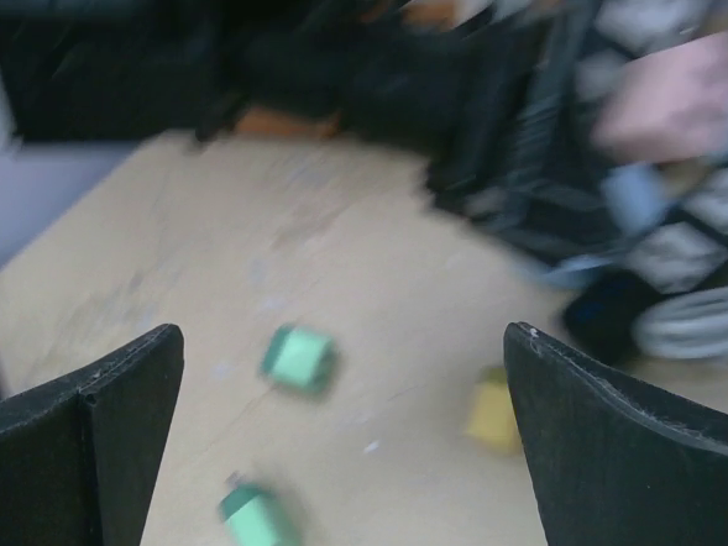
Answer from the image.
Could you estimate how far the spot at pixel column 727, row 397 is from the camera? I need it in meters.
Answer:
About 0.320 m.
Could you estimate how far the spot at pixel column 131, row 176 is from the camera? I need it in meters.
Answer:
About 0.628 m.
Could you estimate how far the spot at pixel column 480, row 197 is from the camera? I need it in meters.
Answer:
About 0.228 m.
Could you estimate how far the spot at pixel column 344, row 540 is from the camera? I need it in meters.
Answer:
About 0.346 m.
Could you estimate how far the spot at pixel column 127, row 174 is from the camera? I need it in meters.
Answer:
About 0.630 m.
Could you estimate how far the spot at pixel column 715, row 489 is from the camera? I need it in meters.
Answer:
About 0.064 m.
